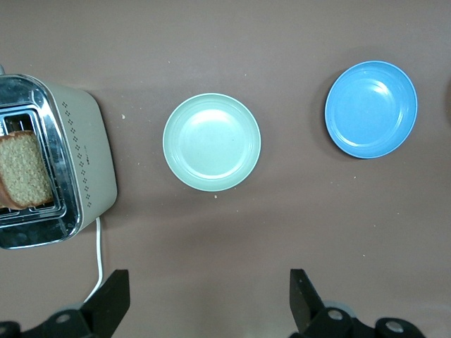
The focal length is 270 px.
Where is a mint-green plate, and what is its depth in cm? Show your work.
Location: (212, 141)
Edges: (211, 93), (211, 191)
Apparent size = 191 - 93 = 98 px
True size ≈ 20.1 cm
Distance from the camera = focal length · true size / apparent size = 270 · 20.1 / 98 = 55.4 cm
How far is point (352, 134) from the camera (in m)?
0.585
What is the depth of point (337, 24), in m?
0.555
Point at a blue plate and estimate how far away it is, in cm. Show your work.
Location: (371, 105)
Edges: (371, 60), (371, 158)
Apparent size = 158 - 60 = 98 px
True size ≈ 20.1 cm
Distance from the camera = focal length · true size / apparent size = 270 · 20.1 / 98 = 55.4 cm
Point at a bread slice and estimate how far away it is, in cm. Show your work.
Location: (25, 189)
Edges: (12, 132), (28, 207)
Apparent size = √((28 - 12)² + (207 - 132)²) = 77 px
True size ≈ 10.5 cm
Distance from the camera = focal length · true size / apparent size = 270 · 10.5 / 77 = 36.8 cm
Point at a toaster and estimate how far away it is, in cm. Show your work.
Location: (63, 115)
Edges: (58, 84), (58, 241)
Apparent size = 241 - 84 = 157 px
True size ≈ 24.2 cm
Distance from the camera = focal length · true size / apparent size = 270 · 24.2 / 157 = 41.6 cm
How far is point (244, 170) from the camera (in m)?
0.578
